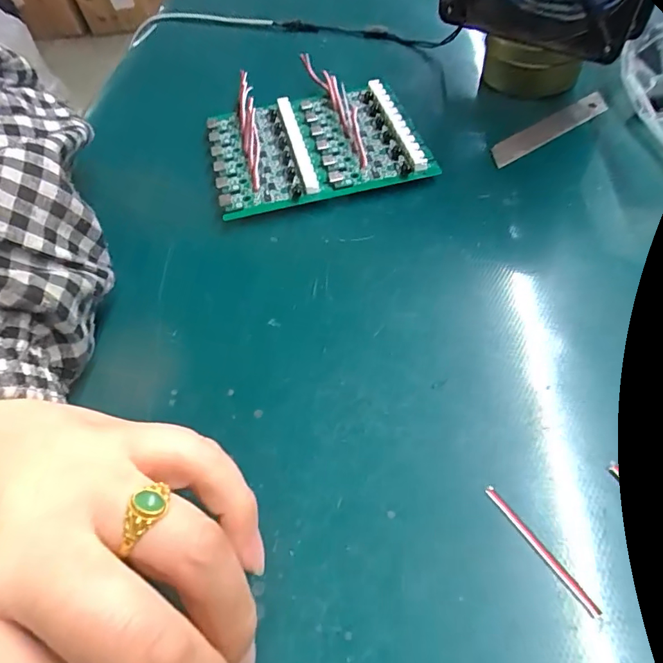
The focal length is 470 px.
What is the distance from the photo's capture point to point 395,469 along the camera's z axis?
180 millimetres

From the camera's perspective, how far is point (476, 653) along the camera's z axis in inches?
5.69

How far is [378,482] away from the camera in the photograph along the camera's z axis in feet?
0.583

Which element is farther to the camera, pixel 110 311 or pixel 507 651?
pixel 110 311

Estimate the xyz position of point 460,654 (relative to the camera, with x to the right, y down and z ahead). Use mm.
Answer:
(40, 100, 145)

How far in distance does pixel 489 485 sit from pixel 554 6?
28.5 centimetres

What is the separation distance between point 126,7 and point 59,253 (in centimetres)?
249.8

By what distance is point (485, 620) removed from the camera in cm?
14.9

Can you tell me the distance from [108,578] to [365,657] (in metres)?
0.086

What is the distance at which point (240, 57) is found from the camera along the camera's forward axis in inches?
17.46

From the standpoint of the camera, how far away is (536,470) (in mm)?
174

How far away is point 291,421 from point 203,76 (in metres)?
0.433

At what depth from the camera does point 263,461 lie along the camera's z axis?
18.4cm

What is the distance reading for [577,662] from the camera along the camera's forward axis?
0.140 meters

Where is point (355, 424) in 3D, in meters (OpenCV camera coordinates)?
(0.010, 0.038, 0.192)

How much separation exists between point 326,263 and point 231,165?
96 mm

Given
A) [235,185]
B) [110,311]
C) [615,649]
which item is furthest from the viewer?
[235,185]

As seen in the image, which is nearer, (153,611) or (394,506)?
(153,611)

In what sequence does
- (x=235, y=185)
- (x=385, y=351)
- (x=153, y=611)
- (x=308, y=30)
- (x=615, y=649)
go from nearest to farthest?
(x=153, y=611), (x=615, y=649), (x=385, y=351), (x=235, y=185), (x=308, y=30)

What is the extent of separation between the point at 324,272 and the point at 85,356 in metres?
0.117

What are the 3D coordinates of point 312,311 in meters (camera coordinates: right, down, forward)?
(-0.009, -0.010, 0.229)

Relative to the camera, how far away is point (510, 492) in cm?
17.1

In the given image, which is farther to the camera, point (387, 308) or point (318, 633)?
point (387, 308)
